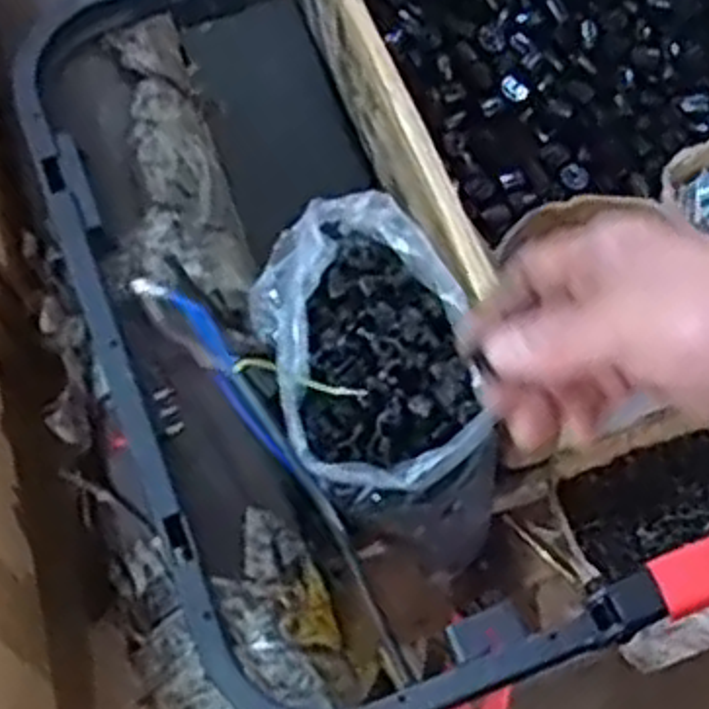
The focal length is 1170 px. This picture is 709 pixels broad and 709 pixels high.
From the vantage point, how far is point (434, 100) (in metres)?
0.911

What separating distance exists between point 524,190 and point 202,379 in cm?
32.8

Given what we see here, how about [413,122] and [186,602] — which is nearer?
[186,602]

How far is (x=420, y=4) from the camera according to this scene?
3.043 feet

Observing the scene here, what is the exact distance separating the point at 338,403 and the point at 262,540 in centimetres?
9.3

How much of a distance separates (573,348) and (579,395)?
0.032m

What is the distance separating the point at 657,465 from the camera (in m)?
0.817

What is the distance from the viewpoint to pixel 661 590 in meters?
0.544

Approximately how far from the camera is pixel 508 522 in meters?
0.857

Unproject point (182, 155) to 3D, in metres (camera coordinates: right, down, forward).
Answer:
(-0.108, -0.126, 0.750)

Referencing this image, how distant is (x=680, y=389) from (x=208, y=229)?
353 millimetres

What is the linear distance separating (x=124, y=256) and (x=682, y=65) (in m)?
0.473

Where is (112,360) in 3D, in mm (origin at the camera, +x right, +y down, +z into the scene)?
(-131, 3, 648)

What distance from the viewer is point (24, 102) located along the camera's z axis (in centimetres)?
71.6

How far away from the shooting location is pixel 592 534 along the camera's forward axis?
783mm

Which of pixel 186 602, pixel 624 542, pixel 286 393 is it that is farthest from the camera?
pixel 624 542

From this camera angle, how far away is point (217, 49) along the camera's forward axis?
103.1cm

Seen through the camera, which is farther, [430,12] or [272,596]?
[430,12]

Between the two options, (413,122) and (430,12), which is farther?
(430,12)

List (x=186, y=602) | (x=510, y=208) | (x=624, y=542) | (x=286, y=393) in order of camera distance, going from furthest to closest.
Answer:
(x=510, y=208) > (x=624, y=542) > (x=286, y=393) > (x=186, y=602)

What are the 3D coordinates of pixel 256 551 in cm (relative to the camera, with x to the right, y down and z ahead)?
(-5.2, 10.7, 63.8)

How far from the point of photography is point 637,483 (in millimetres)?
816

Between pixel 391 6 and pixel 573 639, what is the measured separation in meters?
0.558
